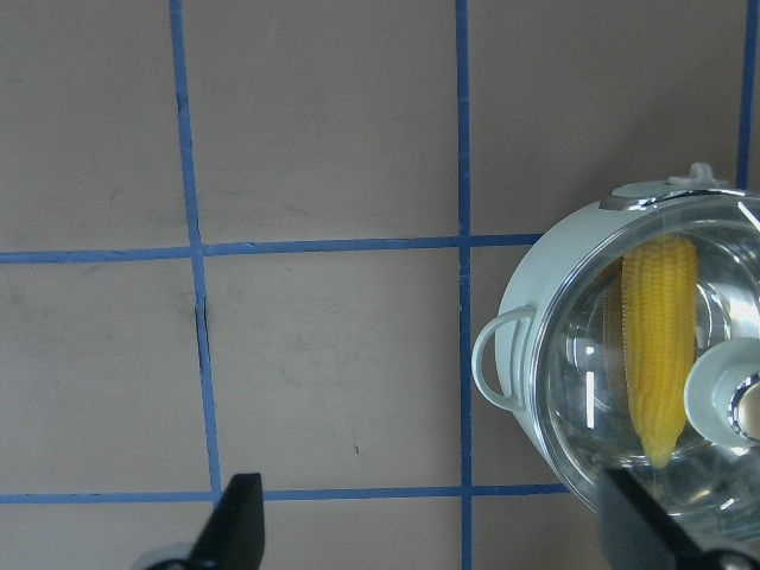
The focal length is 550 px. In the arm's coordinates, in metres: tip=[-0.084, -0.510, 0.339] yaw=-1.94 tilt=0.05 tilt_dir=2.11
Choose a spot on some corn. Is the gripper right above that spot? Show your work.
Corn: at (658, 267)
Going straight down, the gripper lands at: (408, 297)
Offset right in the picture ≈ 0.179 m
Offset up in the picture ≈ 0.035 m
Picture right, in the arm's axes = (cos(yaw), sin(yaw)) = (cos(-1.94), sin(-1.94)) = (-0.361, -0.933)
Picture up, in the arm's axes = (-sin(yaw), cos(yaw)) = (0.933, -0.361)
Move = offset right × picture right + offset up × picture up = 0.179 × (-0.361, -0.933) + 0.035 × (0.933, -0.361) = (-0.032, -0.180) m
New position = tip + move = (-0.084, -0.510) + (-0.032, -0.180) = (-0.116, -0.690) m
Length of the move = √((-0.032)² + (-0.180)²) = 0.183 m
Lined up (within 0.02 m)? 0.183 ≥ 0.02, so no
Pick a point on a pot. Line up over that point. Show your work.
Pot: at (600, 392)
Going straight down, the gripper lands at: (408, 297)
Offset right in the picture ≈ 0.158 m
Offset up in the picture ≈ -0.073 m
Picture right, in the arm's axes = (cos(yaw), sin(yaw)) = (cos(-1.94), sin(-1.94)) = (-0.361, -0.933)
Picture up, in the arm's axes = (-sin(yaw), cos(yaw)) = (0.933, -0.361)
Move = offset right × picture right + offset up × picture up = 0.158 × (-0.361, -0.933) + (-0.073) × (0.933, -0.361) = (-0.125, -0.121) m
New position = tip + move = (-0.084, -0.510) + (-0.125, -0.121) = (-0.209, -0.631) m
Length of the move = √((-0.125)² + (-0.121)²) = 0.174 m
Lined up before the move (within 0.02 m)? 0.174 ≥ 0.02, so no
